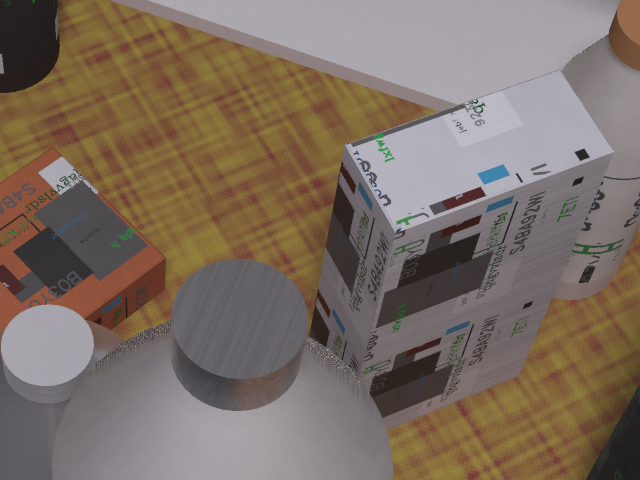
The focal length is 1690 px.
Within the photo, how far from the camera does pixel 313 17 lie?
80.1 centimetres

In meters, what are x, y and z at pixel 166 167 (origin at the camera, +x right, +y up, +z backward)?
(-0.069, 0.033, -0.761)

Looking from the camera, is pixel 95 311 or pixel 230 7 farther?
pixel 230 7

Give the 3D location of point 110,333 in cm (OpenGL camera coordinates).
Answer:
(-7.4, -3.3, -60.2)

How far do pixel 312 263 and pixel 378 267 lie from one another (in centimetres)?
16.5

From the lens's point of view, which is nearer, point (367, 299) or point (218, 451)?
point (218, 451)

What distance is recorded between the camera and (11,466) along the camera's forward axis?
56.8cm

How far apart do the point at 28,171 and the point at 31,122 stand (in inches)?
2.10

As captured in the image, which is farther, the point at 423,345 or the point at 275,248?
the point at 275,248

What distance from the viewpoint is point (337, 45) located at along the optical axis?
0.793 m

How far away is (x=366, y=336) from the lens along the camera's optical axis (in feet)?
2.019

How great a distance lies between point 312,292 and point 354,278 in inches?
5.10

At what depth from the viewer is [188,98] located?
0.781m

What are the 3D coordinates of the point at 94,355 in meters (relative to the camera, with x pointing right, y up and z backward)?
(-0.076, -0.039, -0.573)

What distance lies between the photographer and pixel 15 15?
2.392ft

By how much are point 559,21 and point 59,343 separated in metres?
0.357

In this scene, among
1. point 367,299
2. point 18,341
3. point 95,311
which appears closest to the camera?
point 18,341

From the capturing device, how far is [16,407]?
1.842 ft

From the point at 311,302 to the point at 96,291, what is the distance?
0.096 metres

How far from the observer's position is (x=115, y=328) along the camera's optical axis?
716mm

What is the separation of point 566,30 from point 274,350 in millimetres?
479

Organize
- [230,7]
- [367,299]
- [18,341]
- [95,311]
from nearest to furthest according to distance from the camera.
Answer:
[18,341]
[367,299]
[95,311]
[230,7]

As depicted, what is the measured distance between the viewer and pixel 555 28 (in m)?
0.811
